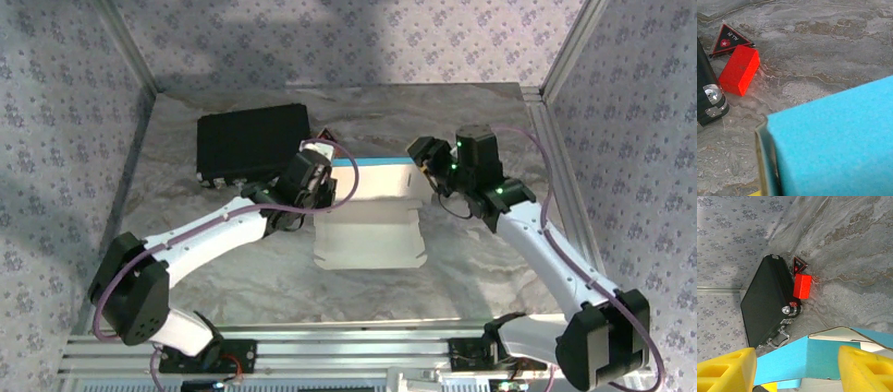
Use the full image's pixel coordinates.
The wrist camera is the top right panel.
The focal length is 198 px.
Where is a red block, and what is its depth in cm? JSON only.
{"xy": [740, 70], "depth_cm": 25.2}
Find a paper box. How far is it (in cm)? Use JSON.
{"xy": [865, 161], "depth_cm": 6.0}
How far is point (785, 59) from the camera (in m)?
0.297
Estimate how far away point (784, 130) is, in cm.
7.0
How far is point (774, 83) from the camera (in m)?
0.281
